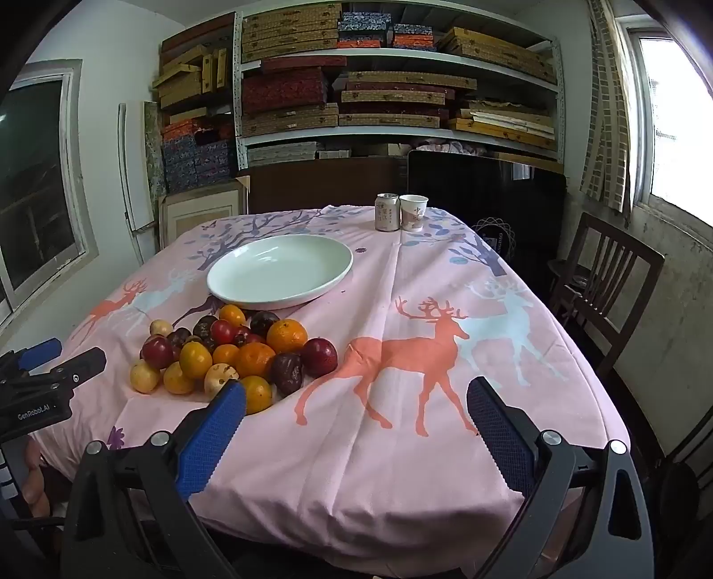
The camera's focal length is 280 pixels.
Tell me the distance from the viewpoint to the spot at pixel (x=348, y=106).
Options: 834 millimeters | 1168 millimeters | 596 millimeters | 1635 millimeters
1168 millimeters
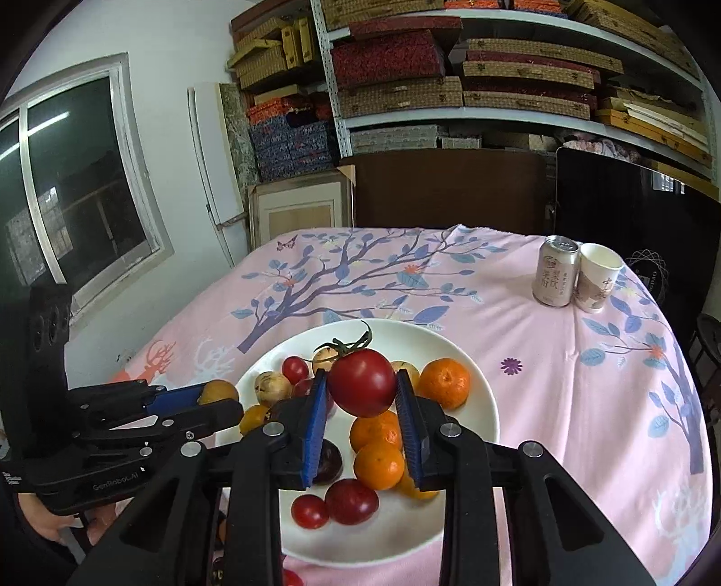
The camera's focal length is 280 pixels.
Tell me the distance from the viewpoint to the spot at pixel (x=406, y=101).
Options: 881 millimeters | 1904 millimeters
881 millimeters
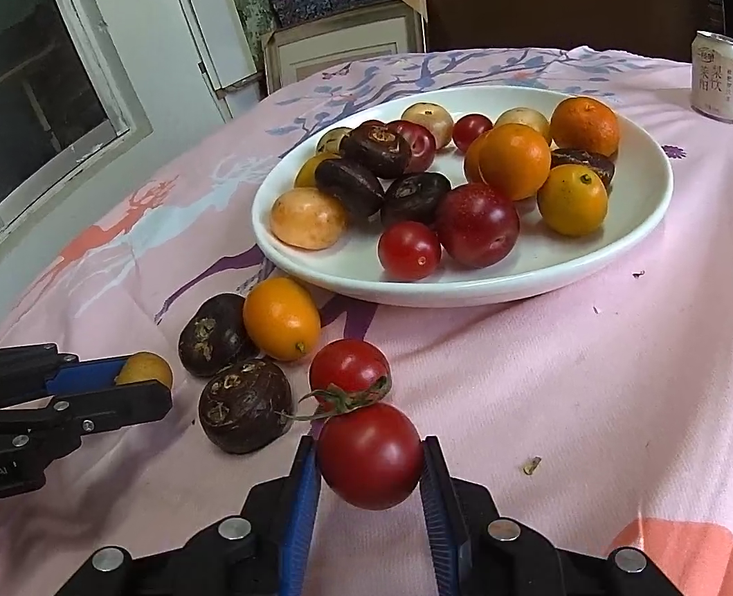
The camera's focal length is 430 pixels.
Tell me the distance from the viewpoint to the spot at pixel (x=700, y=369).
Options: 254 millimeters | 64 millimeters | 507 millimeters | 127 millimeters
127 millimeters
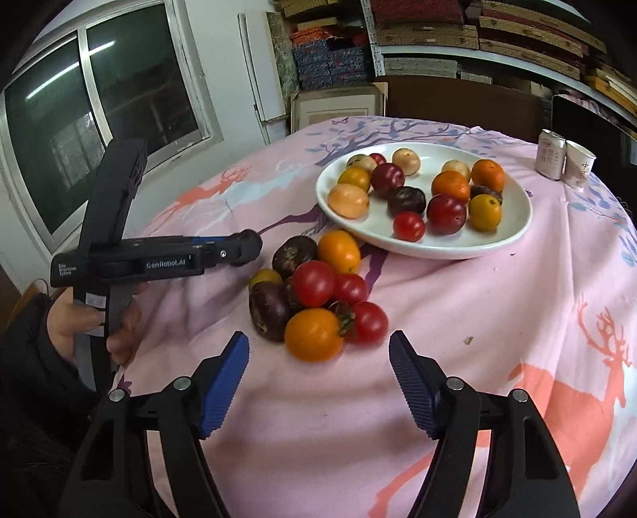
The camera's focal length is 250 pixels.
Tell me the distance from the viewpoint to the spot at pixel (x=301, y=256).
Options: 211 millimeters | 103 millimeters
211 millimeters
